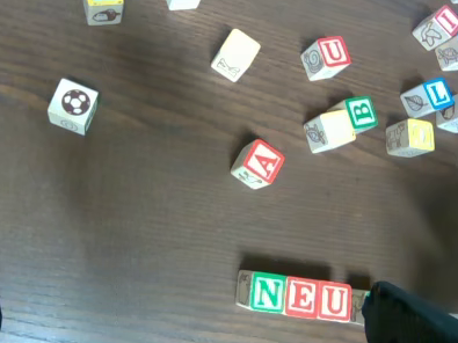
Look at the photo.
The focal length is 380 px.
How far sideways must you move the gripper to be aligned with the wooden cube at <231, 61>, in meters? 0.047 right
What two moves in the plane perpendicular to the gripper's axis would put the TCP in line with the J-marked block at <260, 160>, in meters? 0.068 right / 0.059 down
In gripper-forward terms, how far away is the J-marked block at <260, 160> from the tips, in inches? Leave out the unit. 8.6
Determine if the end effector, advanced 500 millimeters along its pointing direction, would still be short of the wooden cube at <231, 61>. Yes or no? no
